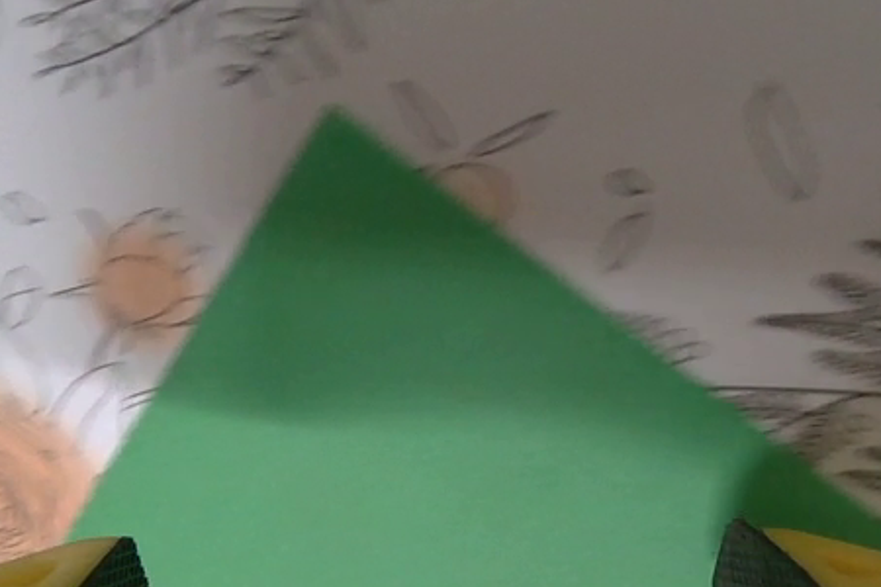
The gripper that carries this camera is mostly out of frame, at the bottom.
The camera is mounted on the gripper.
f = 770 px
Q: How far left or right, up or down, and forward or back must the fingertips move to reach the green sheet at (421, 398)?
A: 0.1 inches to the left, then 0.5 inches up, then 0.6 inches forward
